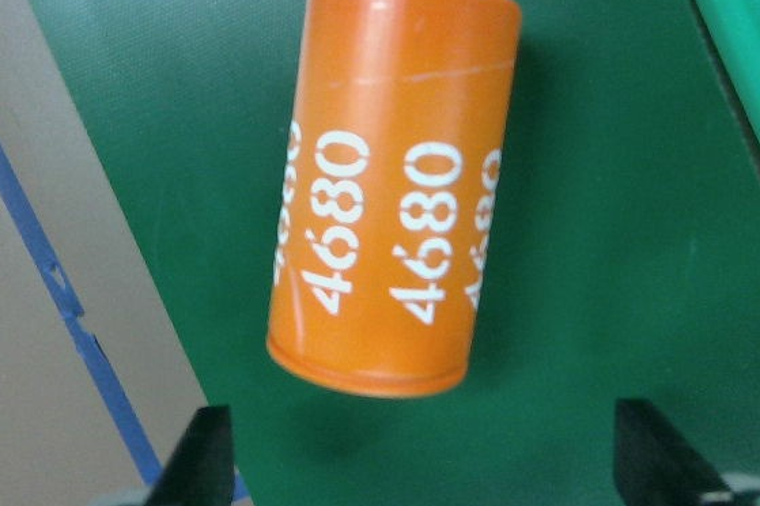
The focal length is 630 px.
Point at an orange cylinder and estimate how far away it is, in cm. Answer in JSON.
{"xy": [407, 53], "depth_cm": 11.4}
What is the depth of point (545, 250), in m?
0.16
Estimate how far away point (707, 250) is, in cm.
15.0
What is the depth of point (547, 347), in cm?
15.8
